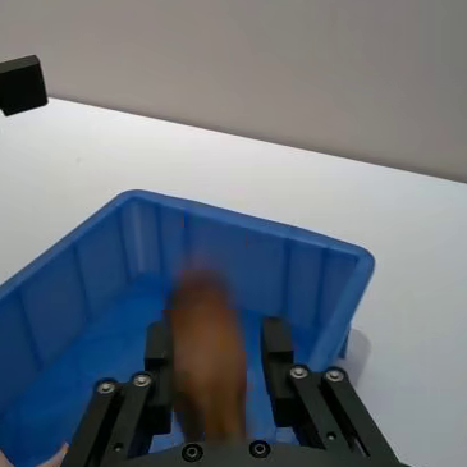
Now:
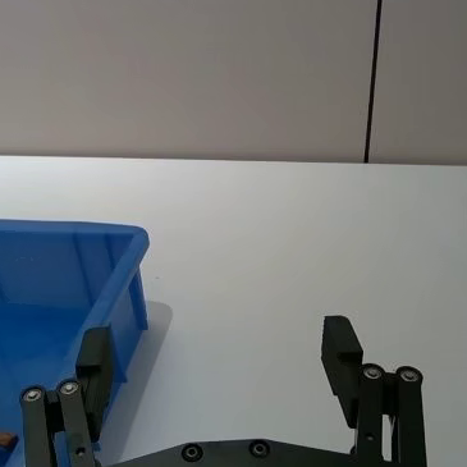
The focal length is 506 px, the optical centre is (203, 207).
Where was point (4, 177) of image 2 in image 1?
[189, 148]
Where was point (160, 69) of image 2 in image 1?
[380, 64]
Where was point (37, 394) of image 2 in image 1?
on the gripper
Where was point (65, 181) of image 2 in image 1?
[251, 164]
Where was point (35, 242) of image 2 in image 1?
[242, 237]
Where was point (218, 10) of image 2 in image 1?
out of view
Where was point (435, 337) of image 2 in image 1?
out of view
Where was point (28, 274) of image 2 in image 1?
[224, 266]
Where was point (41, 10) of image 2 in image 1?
out of view
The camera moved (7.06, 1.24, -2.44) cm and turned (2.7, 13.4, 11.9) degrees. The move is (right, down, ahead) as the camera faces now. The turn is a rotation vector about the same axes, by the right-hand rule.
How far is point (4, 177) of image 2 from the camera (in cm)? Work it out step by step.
Same point in image 1: (189, 148)
Lens distortion: small
With the camera's turn undone = (189, 148) rotated by (-2.7, -13.4, -11.9) degrees = (59, 187)
Disparity in x = 59 − 4 = 55 px
Pixels from centre = 59 − 203 = -144 px
Depth = (focal length × move right − pixels from centre × move ahead) / disparity = (506 × 7.06 − (-144) × (-2.44)) / 55 = (3572.36 − 351.36) / 55 = 3221 / 55 = 58.6 cm
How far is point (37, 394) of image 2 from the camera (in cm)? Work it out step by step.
Same point in image 1: it moves with the camera, so can't triangulate
Depth by eye ≈ 14.7 cm
